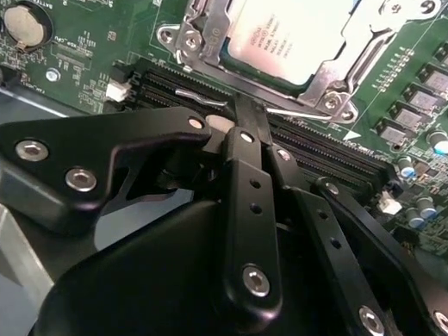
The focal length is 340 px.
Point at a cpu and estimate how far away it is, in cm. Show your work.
Location: (295, 21)
Edges: (244, 3), (341, 47)
Size in the image = √((341 − 244)² + (47 − 3)²) = 107 px
Physical size ≈ 4.4 cm
Depth = focal length × physical size ÷ size in the image = 340 × 4.4 ÷ 107 = 14.0 cm
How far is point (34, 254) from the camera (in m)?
0.063
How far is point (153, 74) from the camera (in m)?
0.167
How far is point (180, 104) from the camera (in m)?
0.173
